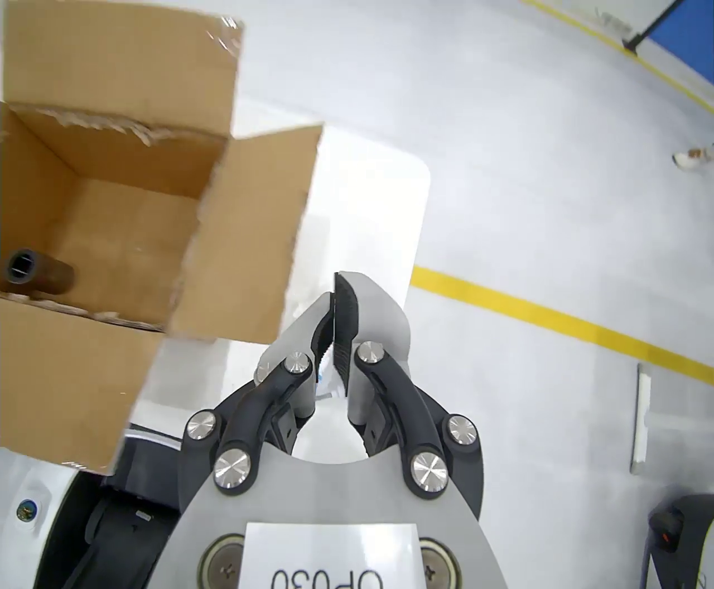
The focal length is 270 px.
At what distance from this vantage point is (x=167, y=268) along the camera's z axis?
42.2 centimetres

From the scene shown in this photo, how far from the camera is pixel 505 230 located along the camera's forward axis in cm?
123.7

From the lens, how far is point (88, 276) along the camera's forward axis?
40.6 cm

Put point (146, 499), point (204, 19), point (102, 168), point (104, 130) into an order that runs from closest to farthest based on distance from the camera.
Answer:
point (204, 19)
point (104, 130)
point (102, 168)
point (146, 499)

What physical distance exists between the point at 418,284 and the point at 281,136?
0.943 m

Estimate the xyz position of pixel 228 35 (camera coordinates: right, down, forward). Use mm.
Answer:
(-108, -262, 257)

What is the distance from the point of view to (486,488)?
940 millimetres

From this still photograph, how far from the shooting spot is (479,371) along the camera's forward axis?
1054mm

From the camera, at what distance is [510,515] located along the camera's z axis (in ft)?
3.022

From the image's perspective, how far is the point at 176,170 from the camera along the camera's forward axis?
1.244 feet

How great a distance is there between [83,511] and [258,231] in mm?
857

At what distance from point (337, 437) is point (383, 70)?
174.7cm

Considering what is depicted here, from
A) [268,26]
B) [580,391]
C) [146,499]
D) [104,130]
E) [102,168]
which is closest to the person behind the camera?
[104,130]

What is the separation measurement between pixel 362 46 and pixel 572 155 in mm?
1345

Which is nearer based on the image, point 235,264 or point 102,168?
point 235,264

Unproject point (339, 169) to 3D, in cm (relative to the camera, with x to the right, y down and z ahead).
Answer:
(0.4, -22.9, 50.0)

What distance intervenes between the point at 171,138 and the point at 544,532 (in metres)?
1.603

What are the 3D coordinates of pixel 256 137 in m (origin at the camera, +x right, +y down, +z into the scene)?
(-0.089, -0.170, 0.294)

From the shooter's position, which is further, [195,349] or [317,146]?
[195,349]

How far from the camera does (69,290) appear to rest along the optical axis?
39.7cm

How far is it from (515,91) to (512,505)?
209.1cm

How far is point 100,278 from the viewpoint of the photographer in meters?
0.407

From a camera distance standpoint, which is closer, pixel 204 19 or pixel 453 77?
pixel 204 19
